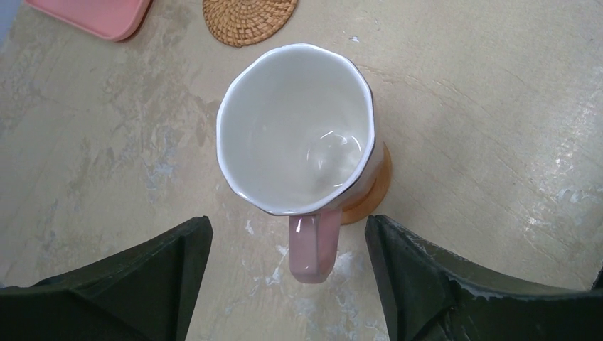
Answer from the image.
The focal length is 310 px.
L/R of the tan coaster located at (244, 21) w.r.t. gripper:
Left
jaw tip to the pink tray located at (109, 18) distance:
0.37 metres
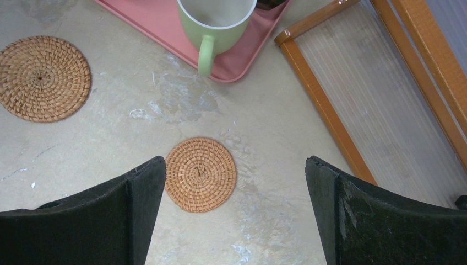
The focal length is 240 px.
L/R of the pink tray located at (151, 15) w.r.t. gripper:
Left
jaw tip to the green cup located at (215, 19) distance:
0.25 metres
